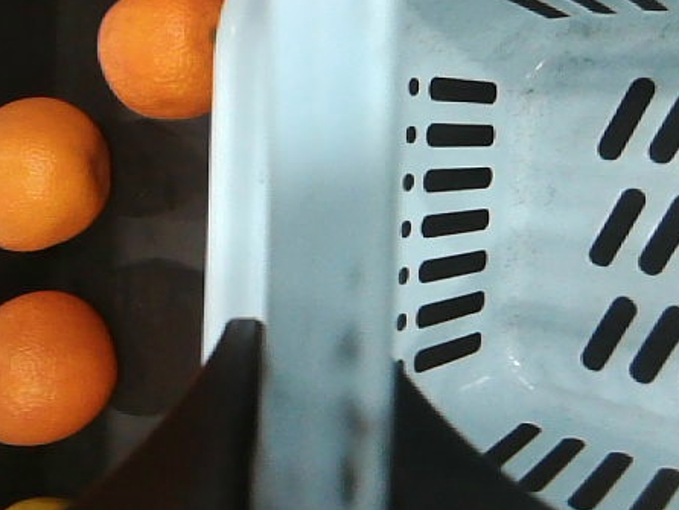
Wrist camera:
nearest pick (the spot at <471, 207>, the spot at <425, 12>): spot at <425, 12>
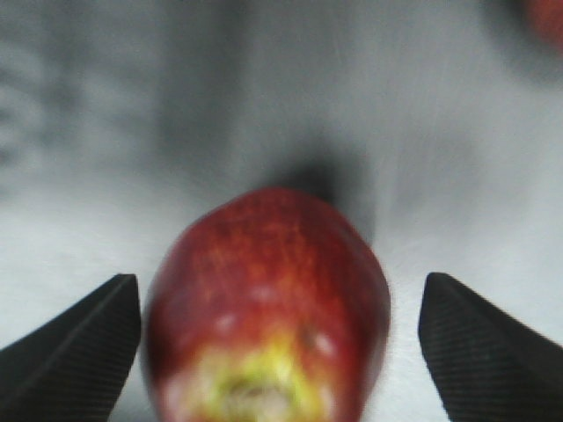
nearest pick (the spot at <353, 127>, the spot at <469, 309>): spot at <469, 309>
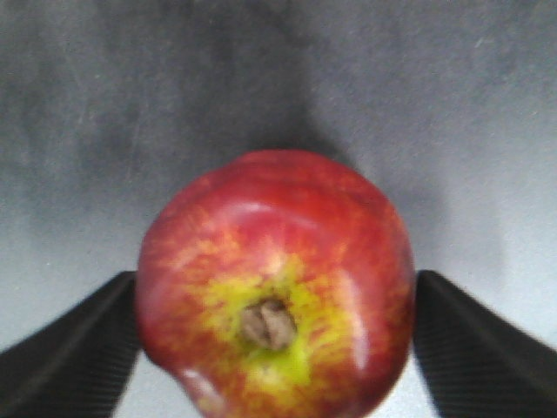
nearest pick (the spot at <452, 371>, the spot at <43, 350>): spot at <43, 350>
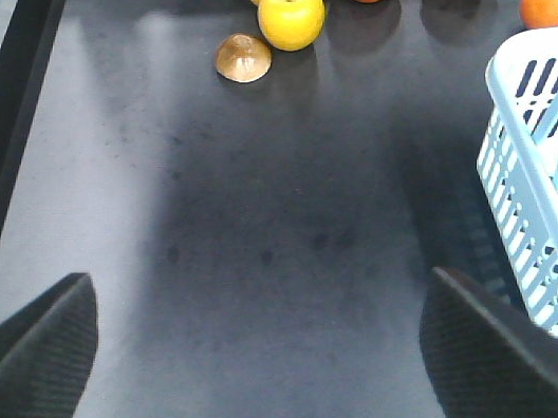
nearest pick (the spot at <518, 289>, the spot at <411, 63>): spot at <518, 289>
